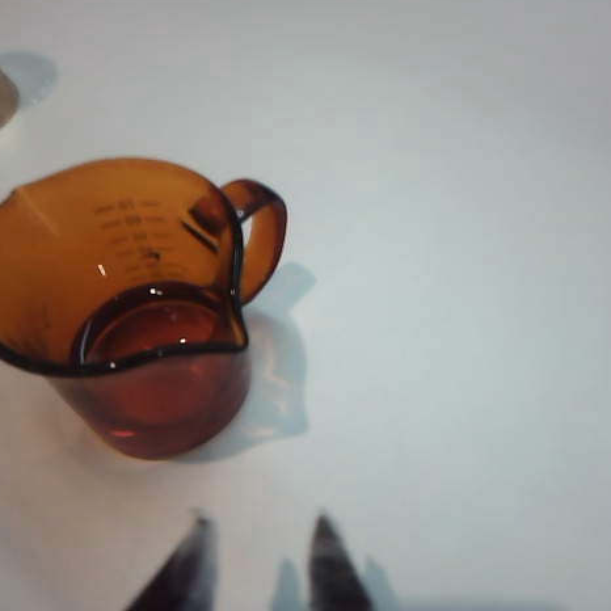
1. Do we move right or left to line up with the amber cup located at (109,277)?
left
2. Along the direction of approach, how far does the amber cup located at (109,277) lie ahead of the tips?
8.0 cm
